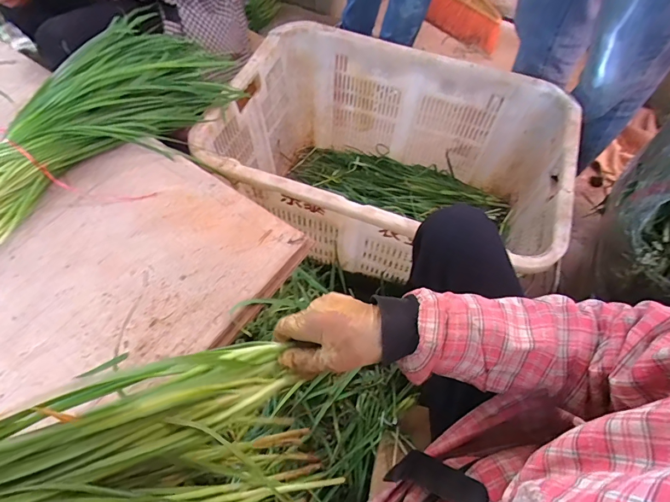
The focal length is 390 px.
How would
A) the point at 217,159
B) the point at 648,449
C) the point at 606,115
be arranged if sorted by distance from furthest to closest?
1. the point at 606,115
2. the point at 217,159
3. the point at 648,449

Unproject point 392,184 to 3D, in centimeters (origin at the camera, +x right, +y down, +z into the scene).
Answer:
(14.8, -17.1, 100.4)

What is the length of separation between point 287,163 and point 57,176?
587 mm

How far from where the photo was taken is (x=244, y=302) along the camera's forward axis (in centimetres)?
50.1

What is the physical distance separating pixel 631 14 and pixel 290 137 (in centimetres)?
75.6

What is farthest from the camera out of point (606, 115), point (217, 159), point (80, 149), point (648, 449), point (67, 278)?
point (606, 115)

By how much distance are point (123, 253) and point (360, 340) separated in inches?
14.84

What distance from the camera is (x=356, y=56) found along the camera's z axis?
89.3cm

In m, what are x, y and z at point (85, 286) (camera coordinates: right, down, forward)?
(-0.327, 0.046, 0.511)

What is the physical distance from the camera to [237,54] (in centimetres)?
97.5

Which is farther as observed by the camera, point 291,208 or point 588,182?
point 588,182

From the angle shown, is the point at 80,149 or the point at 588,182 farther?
the point at 588,182

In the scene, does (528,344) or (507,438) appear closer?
(528,344)

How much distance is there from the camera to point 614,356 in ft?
1.059

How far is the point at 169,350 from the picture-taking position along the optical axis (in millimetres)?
472

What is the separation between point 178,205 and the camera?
1.911 ft

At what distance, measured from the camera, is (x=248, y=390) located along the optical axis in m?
0.341

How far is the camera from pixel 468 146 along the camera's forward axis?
0.973 m

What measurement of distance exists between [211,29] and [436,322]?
34.32 inches

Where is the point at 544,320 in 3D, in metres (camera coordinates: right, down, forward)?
(0.192, 0.064, 0.357)

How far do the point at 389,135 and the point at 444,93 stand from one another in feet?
0.615

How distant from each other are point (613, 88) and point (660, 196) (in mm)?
270

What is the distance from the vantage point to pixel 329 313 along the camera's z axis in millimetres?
357
